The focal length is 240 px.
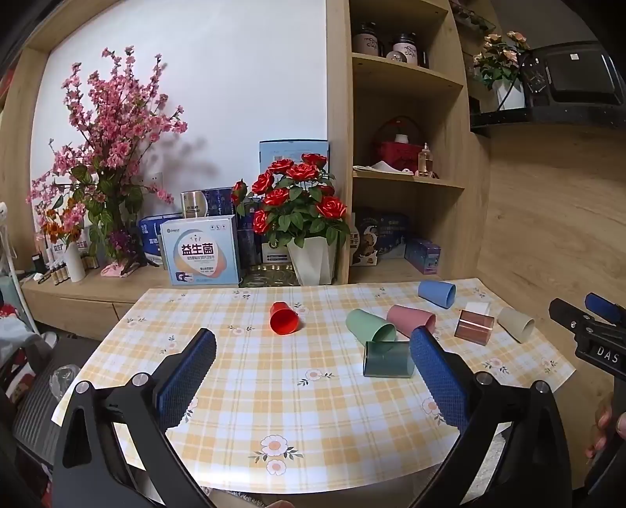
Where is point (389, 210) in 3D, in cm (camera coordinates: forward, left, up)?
(104.2, -35.5, 22.3)

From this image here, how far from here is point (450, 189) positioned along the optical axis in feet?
2.517

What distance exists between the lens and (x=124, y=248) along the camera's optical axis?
0.893m

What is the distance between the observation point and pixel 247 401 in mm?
352

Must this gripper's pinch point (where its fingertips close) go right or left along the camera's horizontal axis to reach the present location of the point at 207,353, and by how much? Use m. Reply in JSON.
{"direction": "left", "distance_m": 0.046}

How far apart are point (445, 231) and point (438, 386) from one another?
89.8 centimetres

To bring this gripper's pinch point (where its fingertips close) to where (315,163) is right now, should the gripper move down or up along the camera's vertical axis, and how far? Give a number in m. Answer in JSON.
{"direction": "up", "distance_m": 0.315}

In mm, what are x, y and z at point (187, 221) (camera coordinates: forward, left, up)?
(742, 425, 131)

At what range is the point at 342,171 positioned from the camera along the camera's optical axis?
69.4cm

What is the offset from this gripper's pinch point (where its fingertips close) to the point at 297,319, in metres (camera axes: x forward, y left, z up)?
(0.412, 0.031, -0.102)

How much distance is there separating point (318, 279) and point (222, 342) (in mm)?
384

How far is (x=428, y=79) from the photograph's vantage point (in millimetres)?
573

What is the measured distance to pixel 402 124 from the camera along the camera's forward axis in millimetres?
828

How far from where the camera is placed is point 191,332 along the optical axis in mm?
519

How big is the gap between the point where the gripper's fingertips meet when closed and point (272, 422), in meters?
0.296

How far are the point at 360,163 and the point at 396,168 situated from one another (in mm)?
171

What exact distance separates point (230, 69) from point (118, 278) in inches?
42.29

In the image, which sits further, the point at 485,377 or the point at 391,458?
the point at 391,458

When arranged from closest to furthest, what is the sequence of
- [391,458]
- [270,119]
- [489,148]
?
1. [391,458]
2. [489,148]
3. [270,119]

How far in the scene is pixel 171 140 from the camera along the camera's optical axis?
87.8 cm

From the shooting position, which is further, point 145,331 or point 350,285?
point 350,285

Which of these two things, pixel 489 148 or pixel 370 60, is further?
pixel 489 148

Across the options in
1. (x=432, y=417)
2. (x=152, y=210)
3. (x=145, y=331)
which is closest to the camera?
(x=432, y=417)

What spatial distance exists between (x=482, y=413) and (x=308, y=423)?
34.5 centimetres

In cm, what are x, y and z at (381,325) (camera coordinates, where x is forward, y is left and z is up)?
(45.0, -13.8, -13.1)

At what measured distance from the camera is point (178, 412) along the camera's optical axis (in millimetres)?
65
